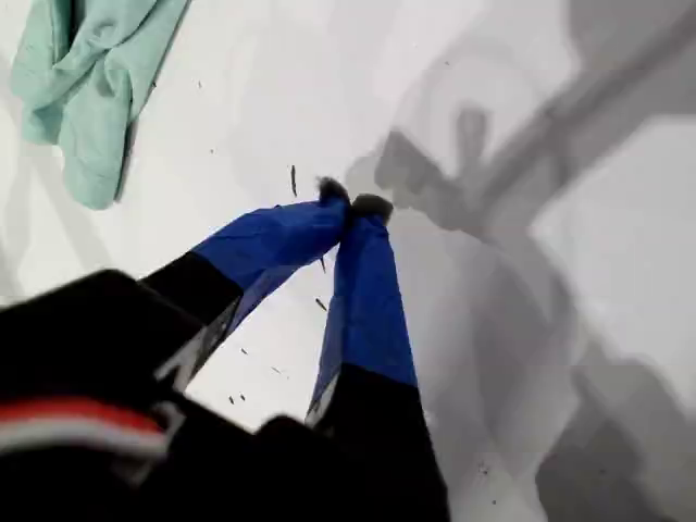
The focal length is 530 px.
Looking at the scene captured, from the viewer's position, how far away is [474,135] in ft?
0.493
